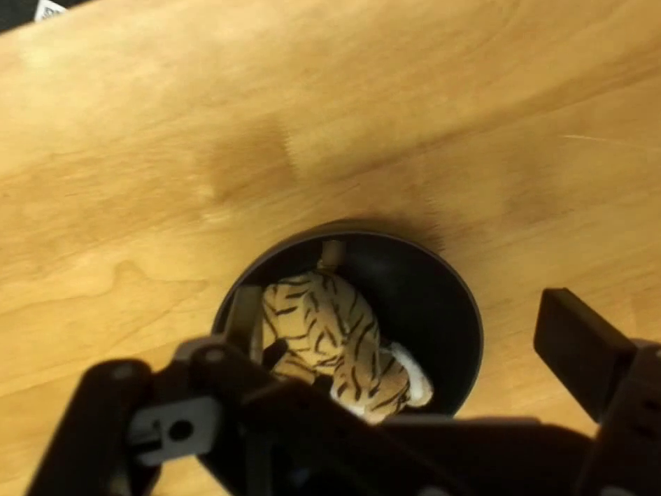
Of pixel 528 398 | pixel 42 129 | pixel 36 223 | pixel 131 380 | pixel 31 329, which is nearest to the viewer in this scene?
pixel 131 380

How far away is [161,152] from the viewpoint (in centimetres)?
33.0

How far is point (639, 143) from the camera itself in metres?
0.360

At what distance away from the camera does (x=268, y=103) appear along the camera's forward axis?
326mm

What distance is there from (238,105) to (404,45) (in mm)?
110

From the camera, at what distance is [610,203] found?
0.374 meters

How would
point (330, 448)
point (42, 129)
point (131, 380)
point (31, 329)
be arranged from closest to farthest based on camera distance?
point (330, 448), point (131, 380), point (42, 129), point (31, 329)

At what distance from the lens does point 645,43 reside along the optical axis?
1.104 feet

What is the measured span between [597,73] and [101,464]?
0.363 meters

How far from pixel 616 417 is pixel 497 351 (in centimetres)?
33.3

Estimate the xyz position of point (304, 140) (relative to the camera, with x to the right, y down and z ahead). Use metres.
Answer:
(-0.017, -0.071, 0.336)

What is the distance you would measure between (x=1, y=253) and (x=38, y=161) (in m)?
0.073

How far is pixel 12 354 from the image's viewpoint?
1.217ft

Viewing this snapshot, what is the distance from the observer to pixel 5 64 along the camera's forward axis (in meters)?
0.301

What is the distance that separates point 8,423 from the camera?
15.43 inches

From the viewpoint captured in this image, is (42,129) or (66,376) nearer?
(42,129)

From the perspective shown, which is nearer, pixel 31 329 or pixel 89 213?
pixel 89 213

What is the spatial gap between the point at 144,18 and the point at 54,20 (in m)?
0.052

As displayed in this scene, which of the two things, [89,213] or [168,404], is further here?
[89,213]

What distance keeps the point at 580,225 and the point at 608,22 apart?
133 mm

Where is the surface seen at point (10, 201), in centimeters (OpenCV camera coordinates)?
(-21.3, -3.1, 33.1)

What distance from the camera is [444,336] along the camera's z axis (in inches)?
13.95

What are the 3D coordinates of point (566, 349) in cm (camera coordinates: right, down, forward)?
(6.6, 2.8, 14.7)
